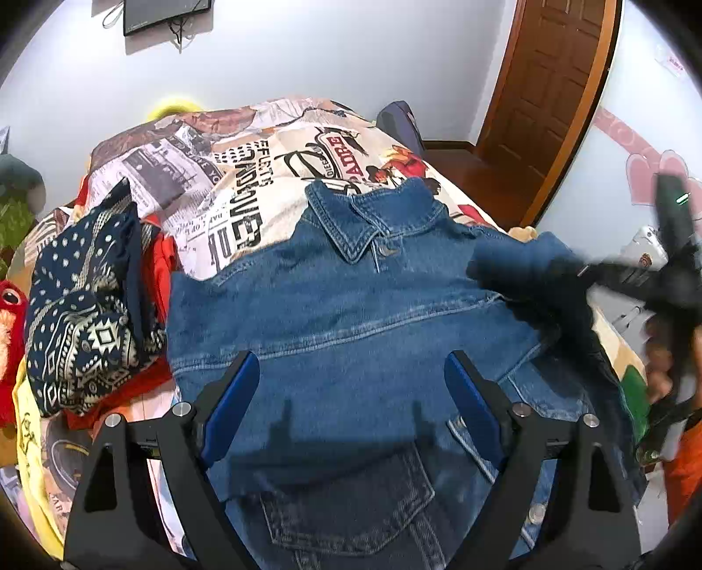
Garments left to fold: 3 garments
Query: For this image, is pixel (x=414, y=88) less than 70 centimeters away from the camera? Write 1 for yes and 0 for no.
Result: 0
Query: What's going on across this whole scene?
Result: Denim clothing lies across a bed whose cover has a newspaper-style print, with a dark patterned cloth and some red fabric on the left. Two black and blue jaws reach in from the bottom, while a hand on the right holds a blurry black device near the denim. Behind the bed are a pale wall and a brown wooden door.
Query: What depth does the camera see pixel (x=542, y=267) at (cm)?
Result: 21.2 centimeters or so.
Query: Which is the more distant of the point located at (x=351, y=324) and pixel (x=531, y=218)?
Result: Pixel (x=531, y=218) is the farther one.
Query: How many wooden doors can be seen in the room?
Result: There is one wooden door.
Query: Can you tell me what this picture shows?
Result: Blue denim clothing is spread out on a bed with a newspaper-print cover, with gripper jaws in the foreground and another gripper-like device held at the right.
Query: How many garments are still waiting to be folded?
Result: There are 3 garments left to fold.
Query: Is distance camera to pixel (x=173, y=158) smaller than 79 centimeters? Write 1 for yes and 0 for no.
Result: 1
